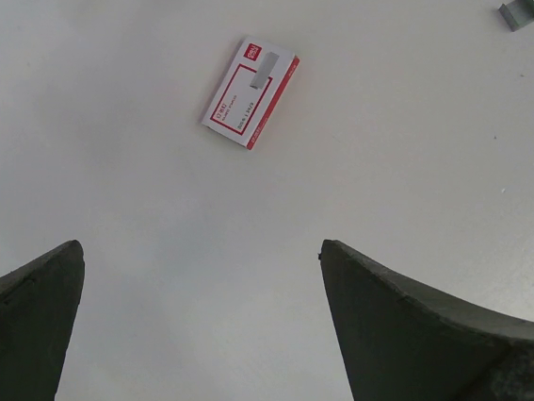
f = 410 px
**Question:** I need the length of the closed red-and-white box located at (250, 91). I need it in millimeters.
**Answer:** 69 mm or so.

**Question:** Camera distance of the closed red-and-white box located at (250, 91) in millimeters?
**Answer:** The camera is 280 mm from the closed red-and-white box located at (250, 91).

